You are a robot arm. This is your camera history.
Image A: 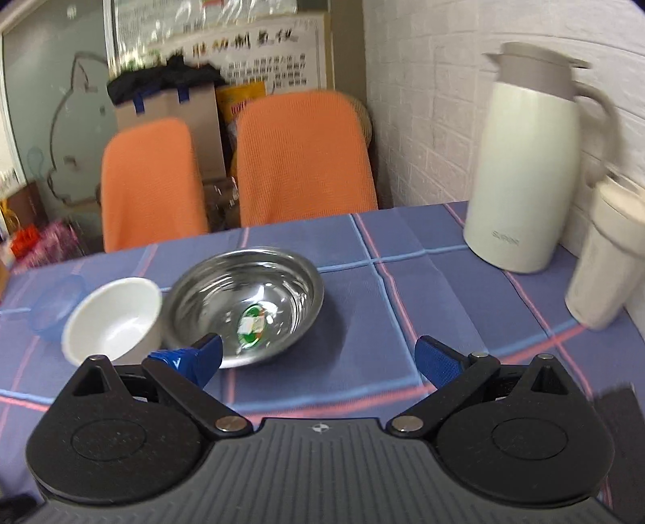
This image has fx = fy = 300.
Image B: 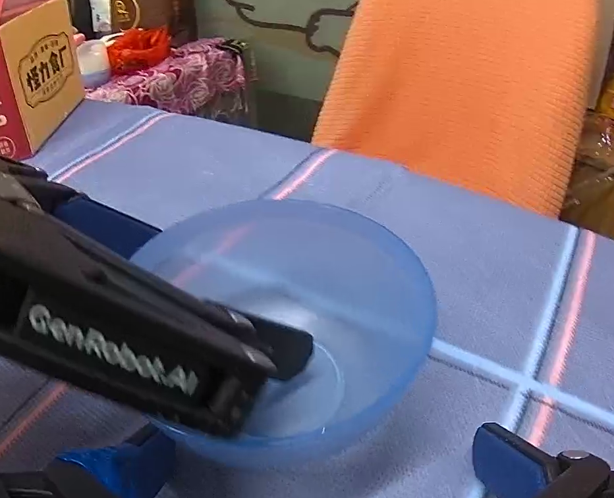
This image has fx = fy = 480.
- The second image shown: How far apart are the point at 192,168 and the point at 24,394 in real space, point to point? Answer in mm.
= 172
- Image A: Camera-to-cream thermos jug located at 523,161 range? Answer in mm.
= 250
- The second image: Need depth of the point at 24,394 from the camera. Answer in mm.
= 164
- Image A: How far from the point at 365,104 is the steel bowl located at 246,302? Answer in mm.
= 1164
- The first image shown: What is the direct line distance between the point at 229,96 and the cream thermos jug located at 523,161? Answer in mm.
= 1076
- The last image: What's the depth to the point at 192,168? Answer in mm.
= 294
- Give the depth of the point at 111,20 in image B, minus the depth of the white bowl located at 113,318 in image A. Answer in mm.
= 1082
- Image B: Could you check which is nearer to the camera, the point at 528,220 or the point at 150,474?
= point at 150,474
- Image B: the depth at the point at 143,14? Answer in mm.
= 1302
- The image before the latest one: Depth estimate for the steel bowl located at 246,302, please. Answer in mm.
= 276
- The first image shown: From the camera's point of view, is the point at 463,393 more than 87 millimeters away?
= No.
